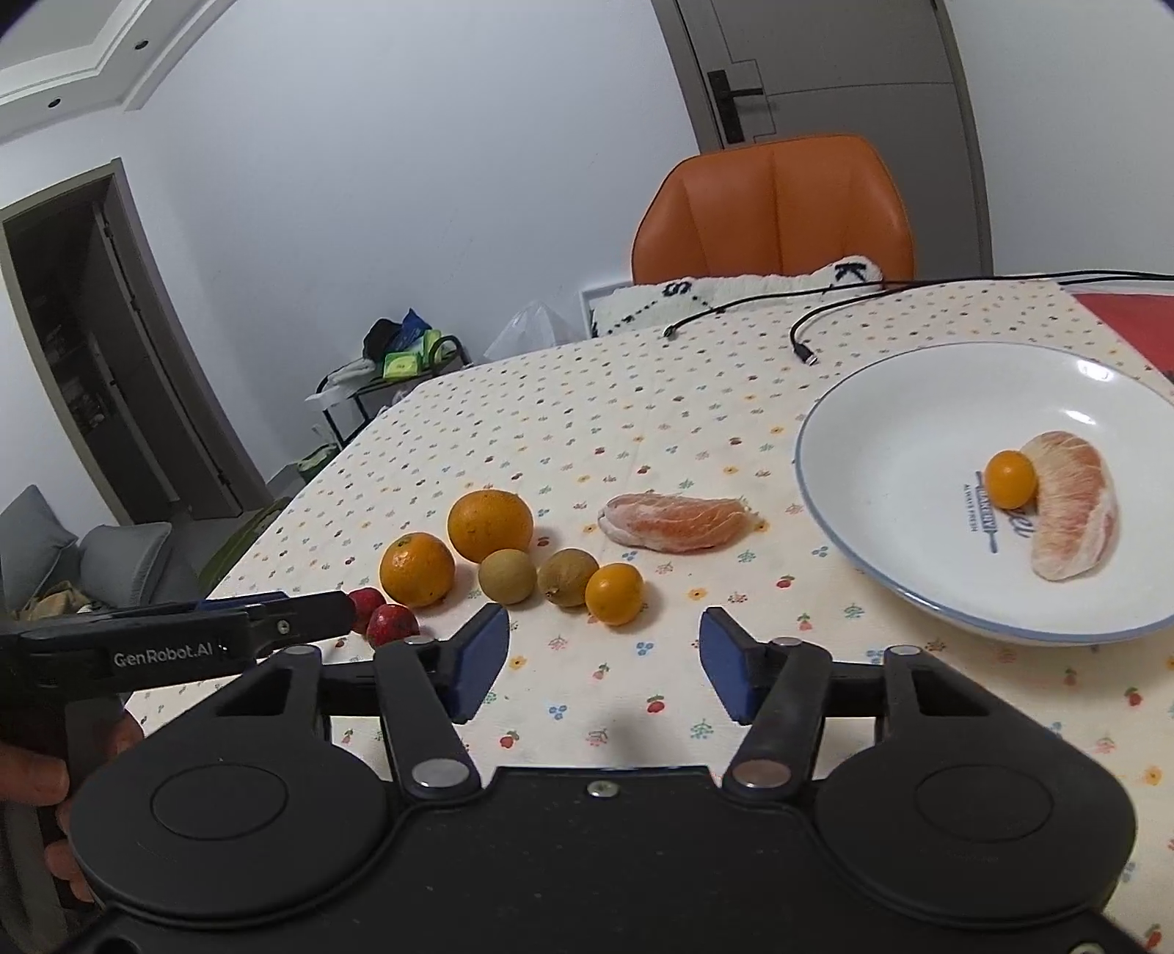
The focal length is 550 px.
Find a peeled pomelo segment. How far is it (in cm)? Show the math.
Location: (654, 521)
Edges: (599, 518), (744, 528)
Span in the image = √((744 − 599)² + (528 − 518)²) = 145 px
True span ≈ 7.1 cm
Depth = focal length × true span / span in the image = 550 × 7.1 / 145 = 26.9 cm
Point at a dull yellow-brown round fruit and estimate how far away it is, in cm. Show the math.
Location: (507, 574)
Edges: (481, 589), (533, 564)
Span in the image = √((533 − 481)² + (589 − 564)²) = 58 px
True span ≈ 2.8 cm
Depth = focal length × true span / span in the image = 550 × 2.8 / 58 = 26.6 cm
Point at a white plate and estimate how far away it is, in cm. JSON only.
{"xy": [894, 448], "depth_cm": 24.5}
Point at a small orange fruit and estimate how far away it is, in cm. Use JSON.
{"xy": [417, 568], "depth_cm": 25.8}
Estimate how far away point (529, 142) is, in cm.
150.2
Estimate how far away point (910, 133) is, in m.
1.200
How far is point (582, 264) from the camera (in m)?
1.720
